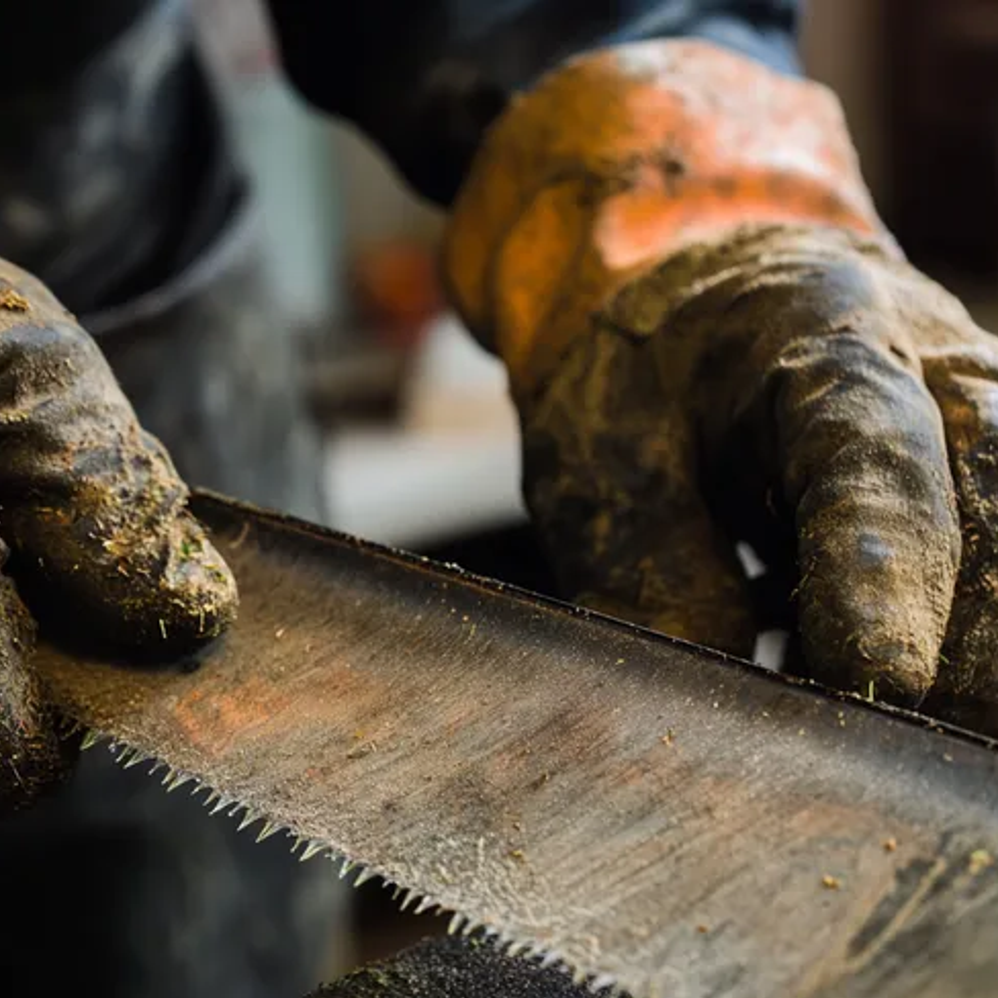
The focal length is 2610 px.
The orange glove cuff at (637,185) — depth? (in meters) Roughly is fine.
Approximately 0.64 m

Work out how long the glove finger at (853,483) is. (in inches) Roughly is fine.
Approximately 4 in

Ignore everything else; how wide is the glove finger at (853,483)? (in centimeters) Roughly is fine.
Approximately 3 cm

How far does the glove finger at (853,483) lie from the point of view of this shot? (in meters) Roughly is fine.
Approximately 0.53 m

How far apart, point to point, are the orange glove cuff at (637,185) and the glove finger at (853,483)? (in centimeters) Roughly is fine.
Approximately 14 cm

